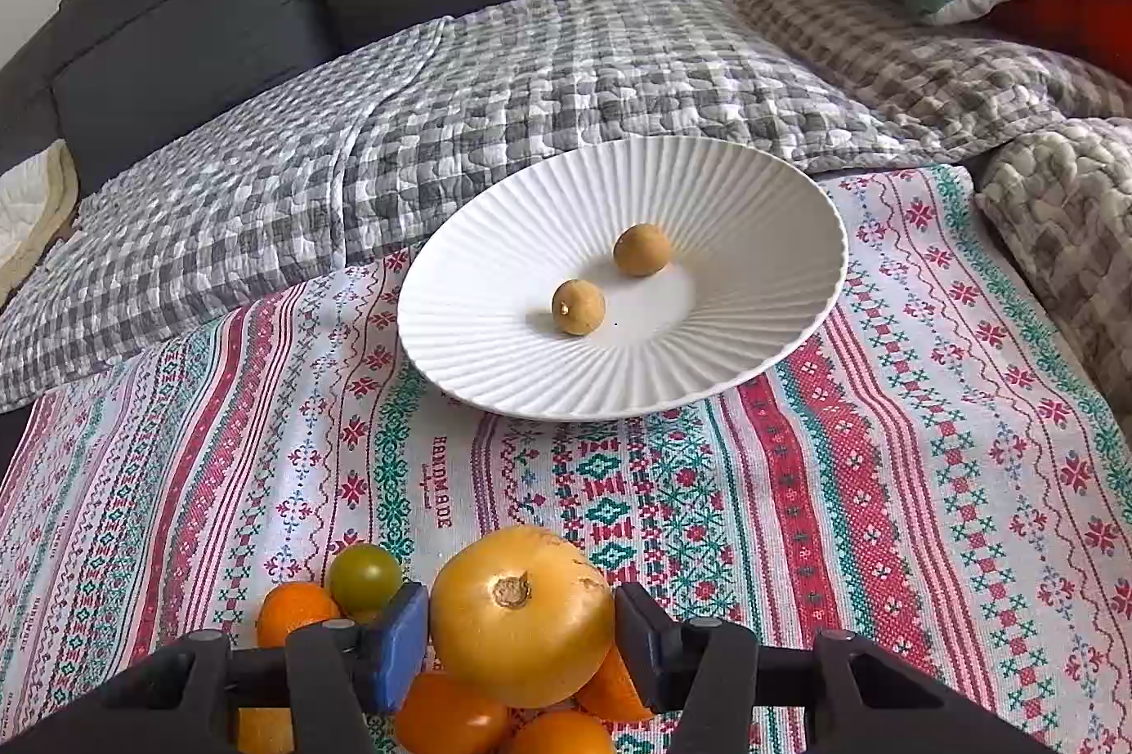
In the real world, how wide is the yellow fruit at (523, 617) in metres? 0.043 m
which one is more distant the patterned cloth at (927, 481) or the white ribbed plate the white ribbed plate
depth of the yellow fruit at (523, 617)
Report lengths in metres. 0.131 m
